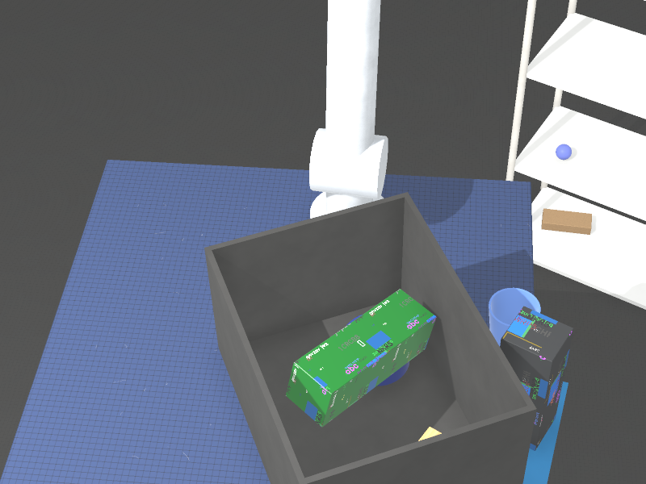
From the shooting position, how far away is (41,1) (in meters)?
4.011

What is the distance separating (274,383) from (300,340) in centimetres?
8.7

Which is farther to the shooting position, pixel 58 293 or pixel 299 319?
pixel 58 293

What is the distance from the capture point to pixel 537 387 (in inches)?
60.27

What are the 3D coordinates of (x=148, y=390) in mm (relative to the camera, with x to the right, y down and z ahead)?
(-255, 216, 1716)

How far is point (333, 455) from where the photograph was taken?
5.337 feet

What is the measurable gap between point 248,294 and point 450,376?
313 millimetres

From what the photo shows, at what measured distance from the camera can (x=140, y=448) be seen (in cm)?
164.6

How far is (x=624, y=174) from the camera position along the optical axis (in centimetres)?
291.3

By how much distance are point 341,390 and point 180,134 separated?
83.00 inches

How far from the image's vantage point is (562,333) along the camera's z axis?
1511 mm

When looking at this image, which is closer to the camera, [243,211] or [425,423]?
[425,423]

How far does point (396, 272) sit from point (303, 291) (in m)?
0.150

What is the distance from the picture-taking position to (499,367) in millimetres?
1473

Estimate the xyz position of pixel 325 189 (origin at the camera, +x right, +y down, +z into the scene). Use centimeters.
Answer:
(0.3, -8.2, 182.2)

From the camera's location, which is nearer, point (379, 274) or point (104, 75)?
point (379, 274)

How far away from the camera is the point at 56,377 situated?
173.6cm
